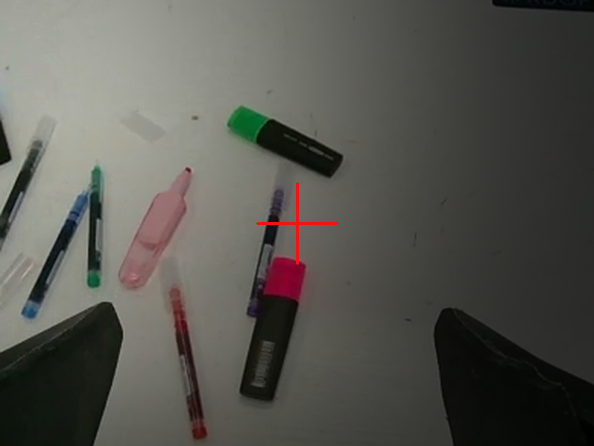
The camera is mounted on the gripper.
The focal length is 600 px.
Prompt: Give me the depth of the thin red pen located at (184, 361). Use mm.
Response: 411

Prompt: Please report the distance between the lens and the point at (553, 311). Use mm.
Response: 429

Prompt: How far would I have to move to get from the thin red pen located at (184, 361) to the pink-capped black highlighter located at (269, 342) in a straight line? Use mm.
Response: 61

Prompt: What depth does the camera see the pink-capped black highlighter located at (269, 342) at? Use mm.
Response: 409

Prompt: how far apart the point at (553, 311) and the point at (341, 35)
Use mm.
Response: 336

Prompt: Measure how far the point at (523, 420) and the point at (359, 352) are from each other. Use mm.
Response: 331

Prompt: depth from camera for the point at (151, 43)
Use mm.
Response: 606

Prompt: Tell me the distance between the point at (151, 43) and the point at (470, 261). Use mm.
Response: 380

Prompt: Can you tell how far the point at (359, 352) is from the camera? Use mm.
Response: 418

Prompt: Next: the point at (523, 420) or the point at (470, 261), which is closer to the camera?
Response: point at (523, 420)

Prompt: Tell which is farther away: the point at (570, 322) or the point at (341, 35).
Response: point at (341, 35)

